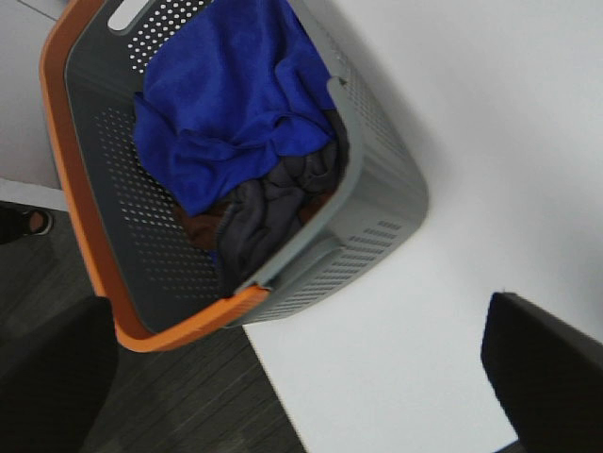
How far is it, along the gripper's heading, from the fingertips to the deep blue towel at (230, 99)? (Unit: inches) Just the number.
16.2
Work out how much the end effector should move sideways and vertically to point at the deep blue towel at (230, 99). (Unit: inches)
left: 2.7, up: 0.0
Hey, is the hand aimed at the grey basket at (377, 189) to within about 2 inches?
No.
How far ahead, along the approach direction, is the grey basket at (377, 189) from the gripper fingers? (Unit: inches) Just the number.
8.0
